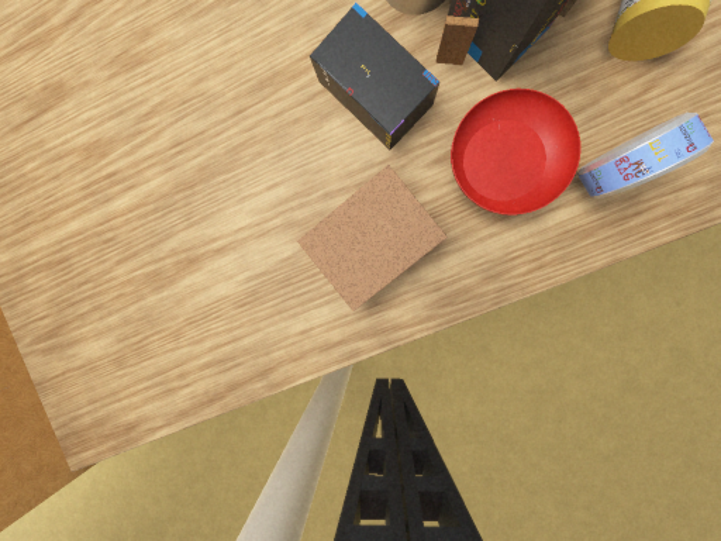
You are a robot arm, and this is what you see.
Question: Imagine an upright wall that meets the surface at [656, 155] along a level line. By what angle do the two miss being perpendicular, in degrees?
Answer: 27°

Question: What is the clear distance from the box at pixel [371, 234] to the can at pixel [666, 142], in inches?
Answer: 5.7 inches

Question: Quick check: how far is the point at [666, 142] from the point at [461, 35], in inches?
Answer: 8.0 inches

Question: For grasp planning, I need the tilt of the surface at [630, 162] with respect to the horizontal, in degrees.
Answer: 48°

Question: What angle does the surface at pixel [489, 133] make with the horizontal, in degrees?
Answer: 1°

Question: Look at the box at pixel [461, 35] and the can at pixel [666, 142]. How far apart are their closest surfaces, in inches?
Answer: 6.6 inches

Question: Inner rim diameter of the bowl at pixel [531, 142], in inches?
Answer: 4.9 inches

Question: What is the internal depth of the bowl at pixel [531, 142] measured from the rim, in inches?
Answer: 1.0 inches

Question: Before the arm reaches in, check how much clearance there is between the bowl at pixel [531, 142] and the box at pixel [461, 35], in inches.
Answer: 2.2 inches

